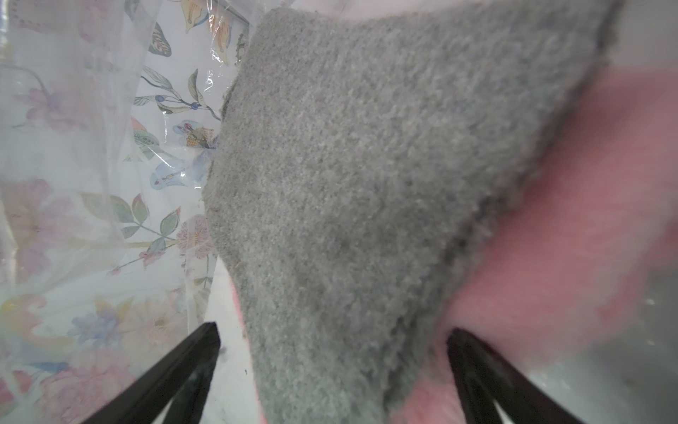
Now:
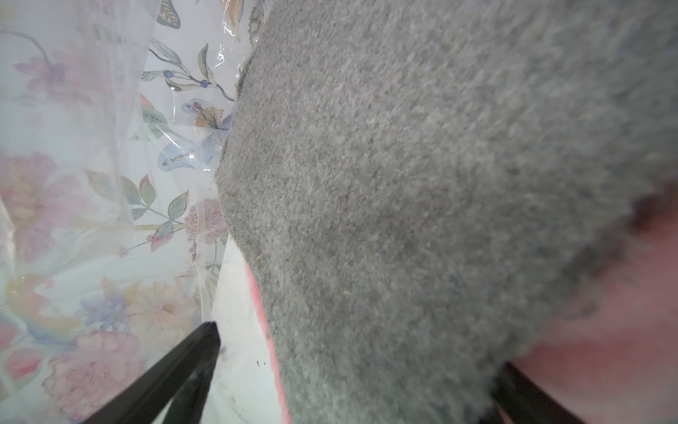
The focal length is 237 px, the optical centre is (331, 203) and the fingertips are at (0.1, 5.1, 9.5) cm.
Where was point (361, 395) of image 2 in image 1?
[314, 375]
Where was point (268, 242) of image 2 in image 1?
[245, 251]
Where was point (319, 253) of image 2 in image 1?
[283, 257]
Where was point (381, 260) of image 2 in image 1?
[325, 258]
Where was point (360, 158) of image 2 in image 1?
[313, 175]
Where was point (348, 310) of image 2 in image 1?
[303, 303]
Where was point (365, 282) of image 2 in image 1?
[315, 277]
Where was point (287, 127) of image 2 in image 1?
[260, 148]
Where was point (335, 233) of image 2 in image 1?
[295, 239]
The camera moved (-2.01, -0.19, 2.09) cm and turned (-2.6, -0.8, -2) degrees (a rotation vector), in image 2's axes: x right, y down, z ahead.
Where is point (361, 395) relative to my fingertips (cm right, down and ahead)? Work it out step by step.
Same point in image 1: (314, 375)
Lens distortion: small
Corrected for the turn = (314, 375) rotated by (2.6, 0.8, 2) degrees = (312, 358)
Disparity in x = 312 − 361 = -49 px
Pixels from centre = 312 − 331 = -19 px
Depth = (focal length × move right − pixels from centre × move ahead) ÷ disparity = (237 × (-2.01) − (-19) × 2.09) ÷ (-49) = (-476.37 − (-39.71)) ÷ (-49) = -436.66 ÷ (-49) = 8.9 cm
Right of the camera ≈ 1.1 cm
Down from the camera ≈ 6.7 cm
From the fingertips = (right, down, depth) − fingertips = (1.1, 6.7, 8.9) − (0.1, 5.1, 9.5) = (1.0, 1.6, -0.6) cm
Is that point where the fingertips would close? maybe
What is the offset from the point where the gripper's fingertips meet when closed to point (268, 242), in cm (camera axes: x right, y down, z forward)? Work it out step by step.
Same point in image 1: (245, 251)
Lens distortion: small
Corrected for the turn = (245, 251) rotated by (2.6, 0.8, 2) degrees = (248, 237)
Disparity in x = 248 − 268 = -20 px
Pixels from centre = 248 − 331 = -83 px
Depth = (focal length × move right − pixels from centre × move ahead) ÷ disparity = (237 × (-2.01) − (-83) × 2.09) ÷ (-20) = (-476.37 − (-173.47)) ÷ (-20) = -302.9 ÷ (-20) = 15.1 cm
Right of the camera ≈ -4.1 cm
Down from the camera ≈ 2.3 cm
From the fingertips = (right, down, depth) − fingertips = (-4.1, 2.3, 15.1) − (0.1, 5.1, 9.5) = (-4.2, -2.8, 5.6) cm
Is that point where the fingertips would close? no
